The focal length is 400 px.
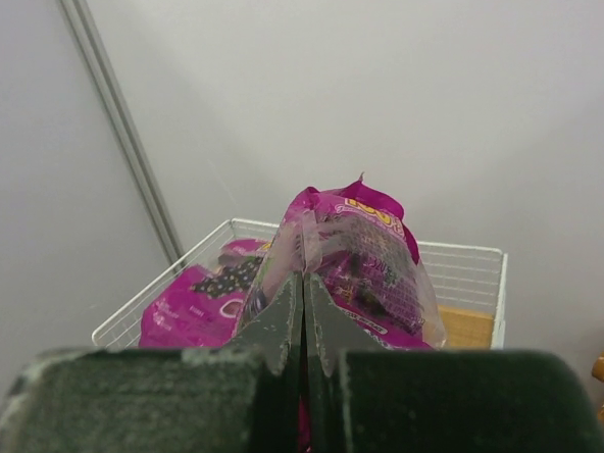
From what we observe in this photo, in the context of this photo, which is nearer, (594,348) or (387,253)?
(387,253)

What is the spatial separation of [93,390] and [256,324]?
0.202 ft

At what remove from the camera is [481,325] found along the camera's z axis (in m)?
0.348

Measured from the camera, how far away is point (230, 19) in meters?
0.530

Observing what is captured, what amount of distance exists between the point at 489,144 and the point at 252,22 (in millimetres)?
332

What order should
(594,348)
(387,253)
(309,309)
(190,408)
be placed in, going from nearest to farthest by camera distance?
(190,408) < (309,309) < (387,253) < (594,348)

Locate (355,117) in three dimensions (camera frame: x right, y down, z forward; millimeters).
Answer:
(69, -140, 513)

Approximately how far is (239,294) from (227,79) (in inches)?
14.05

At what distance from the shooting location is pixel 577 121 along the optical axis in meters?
0.397

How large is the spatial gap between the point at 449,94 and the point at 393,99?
6.5 cm

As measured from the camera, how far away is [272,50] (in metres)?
0.521

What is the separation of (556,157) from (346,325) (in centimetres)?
43.4

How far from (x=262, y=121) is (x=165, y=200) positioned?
0.323 meters

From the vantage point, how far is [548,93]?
1.301 ft

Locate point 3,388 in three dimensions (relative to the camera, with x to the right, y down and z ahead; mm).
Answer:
(-467, 253, 625)

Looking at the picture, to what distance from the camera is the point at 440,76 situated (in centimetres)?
43.8

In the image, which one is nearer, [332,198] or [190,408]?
[190,408]

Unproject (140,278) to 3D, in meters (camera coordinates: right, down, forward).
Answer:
(-0.330, 0.105, 0.818)

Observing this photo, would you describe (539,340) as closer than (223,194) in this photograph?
Yes

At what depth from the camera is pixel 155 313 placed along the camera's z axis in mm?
352

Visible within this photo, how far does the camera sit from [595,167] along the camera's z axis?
1.344 ft

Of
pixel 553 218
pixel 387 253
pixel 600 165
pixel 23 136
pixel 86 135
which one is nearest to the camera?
pixel 387 253

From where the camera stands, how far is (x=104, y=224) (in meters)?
0.739
